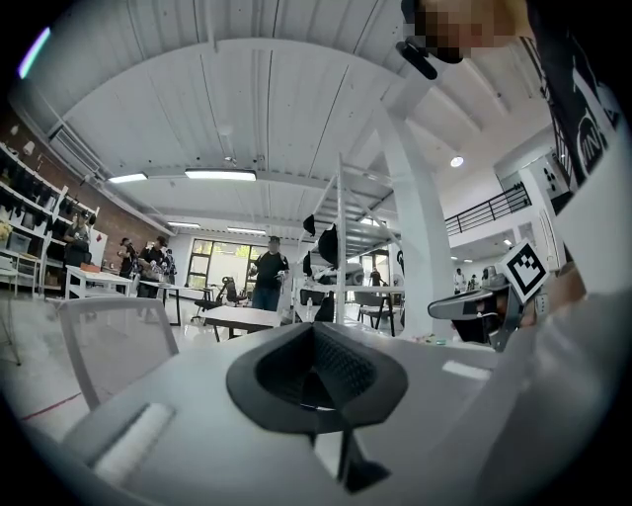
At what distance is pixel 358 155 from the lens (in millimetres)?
1848

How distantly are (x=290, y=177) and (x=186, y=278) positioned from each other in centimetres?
489.3

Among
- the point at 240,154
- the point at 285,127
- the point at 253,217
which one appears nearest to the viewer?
the point at 285,127

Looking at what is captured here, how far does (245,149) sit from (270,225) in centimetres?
270.5

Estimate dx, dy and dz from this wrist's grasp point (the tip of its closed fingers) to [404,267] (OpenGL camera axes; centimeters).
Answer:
(60.3, -5.8, -78.2)

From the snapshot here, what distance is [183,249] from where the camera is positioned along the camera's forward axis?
4.359m

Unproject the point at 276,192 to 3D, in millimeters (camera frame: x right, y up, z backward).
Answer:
(-774, 1290, -3125)

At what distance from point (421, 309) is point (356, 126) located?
7.081ft

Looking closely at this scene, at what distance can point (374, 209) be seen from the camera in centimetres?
159.5

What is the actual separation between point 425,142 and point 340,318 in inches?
105.96

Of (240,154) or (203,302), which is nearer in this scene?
(240,154)

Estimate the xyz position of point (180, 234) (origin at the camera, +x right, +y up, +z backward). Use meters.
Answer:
(-4.873, 0.583, -4.443)

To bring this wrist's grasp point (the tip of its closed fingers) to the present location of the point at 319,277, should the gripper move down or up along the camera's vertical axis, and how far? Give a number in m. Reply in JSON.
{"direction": "down", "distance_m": 0.205}

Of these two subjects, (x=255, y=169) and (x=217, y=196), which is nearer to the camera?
(x=255, y=169)

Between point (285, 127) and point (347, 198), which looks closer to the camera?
point (347, 198)

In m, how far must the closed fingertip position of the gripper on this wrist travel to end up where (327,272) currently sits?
1.295

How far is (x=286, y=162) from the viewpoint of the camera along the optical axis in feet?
7.525

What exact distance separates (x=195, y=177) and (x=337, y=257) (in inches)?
103.71

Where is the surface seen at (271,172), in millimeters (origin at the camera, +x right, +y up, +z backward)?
(-740, 1414, -2468)

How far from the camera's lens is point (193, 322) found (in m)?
2.522

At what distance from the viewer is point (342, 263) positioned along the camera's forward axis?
32.75 inches

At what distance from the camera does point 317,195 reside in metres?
3.204

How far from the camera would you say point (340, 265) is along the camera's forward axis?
2.742 ft

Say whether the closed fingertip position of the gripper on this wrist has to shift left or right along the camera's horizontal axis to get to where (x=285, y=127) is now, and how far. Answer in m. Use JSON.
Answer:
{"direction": "left", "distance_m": 0.359}

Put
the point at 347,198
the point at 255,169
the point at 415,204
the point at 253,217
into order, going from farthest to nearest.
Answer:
the point at 253,217, the point at 255,169, the point at 347,198, the point at 415,204

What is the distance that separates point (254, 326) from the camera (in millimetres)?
1193

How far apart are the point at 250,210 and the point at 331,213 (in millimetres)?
3042
